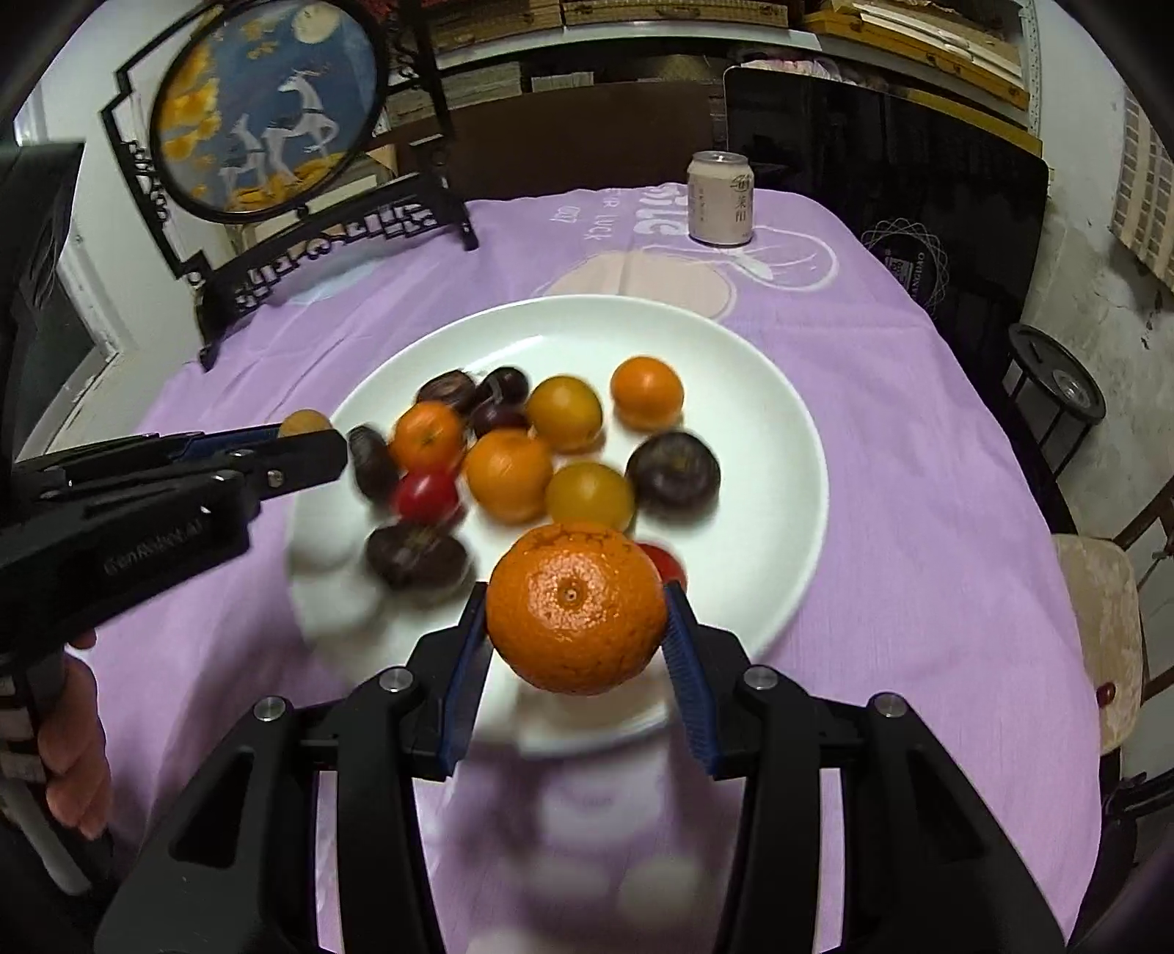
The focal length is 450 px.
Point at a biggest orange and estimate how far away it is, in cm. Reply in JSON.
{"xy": [577, 614], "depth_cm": 9.5}
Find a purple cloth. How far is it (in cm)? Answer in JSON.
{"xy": [939, 597], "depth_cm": 15.0}
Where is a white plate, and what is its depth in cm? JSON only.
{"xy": [748, 558], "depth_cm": 17.1}
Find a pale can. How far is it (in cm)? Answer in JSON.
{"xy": [719, 177], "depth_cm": 32.5}
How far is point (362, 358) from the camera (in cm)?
32.8
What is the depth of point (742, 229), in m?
0.365
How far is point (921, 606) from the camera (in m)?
0.151
